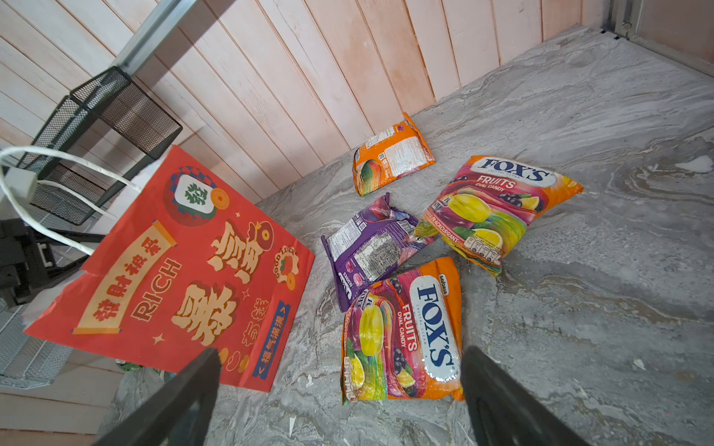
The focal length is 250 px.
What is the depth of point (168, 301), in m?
0.271
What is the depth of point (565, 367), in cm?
21.4
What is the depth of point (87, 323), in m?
0.221
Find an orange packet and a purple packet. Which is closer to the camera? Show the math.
Orange packet: at (395, 154), depth ≈ 44.9 cm
Purple packet: at (370, 245), depth ≈ 36.5 cm
Depths: 36.5 < 44.9
Closer to the camera: purple packet
